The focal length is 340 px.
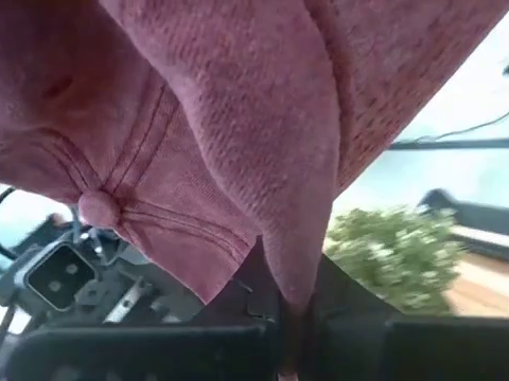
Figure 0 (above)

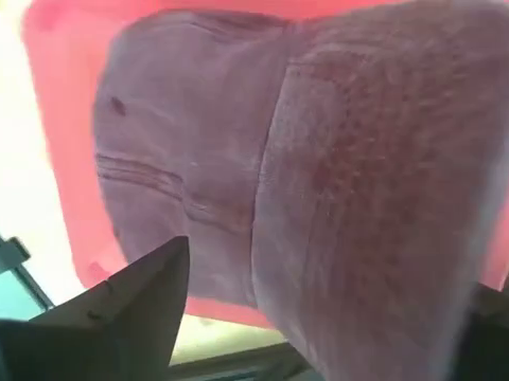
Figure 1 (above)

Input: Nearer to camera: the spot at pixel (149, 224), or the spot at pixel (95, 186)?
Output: spot at pixel (149, 224)
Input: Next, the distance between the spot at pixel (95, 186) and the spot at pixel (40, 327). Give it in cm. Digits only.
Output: 20
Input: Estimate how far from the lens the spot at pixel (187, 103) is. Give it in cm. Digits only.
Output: 14
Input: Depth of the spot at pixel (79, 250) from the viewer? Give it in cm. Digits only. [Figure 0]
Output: 29
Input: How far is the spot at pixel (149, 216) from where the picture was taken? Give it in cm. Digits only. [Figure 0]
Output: 14
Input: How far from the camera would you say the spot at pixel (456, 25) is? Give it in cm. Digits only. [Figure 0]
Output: 9
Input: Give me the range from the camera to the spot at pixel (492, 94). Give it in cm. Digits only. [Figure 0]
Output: 231
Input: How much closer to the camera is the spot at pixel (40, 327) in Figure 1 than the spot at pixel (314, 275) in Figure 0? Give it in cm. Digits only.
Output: 4
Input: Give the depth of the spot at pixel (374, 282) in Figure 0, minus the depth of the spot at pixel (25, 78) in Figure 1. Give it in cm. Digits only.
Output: 14
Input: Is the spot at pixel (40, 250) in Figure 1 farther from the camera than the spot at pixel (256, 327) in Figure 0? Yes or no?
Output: Yes
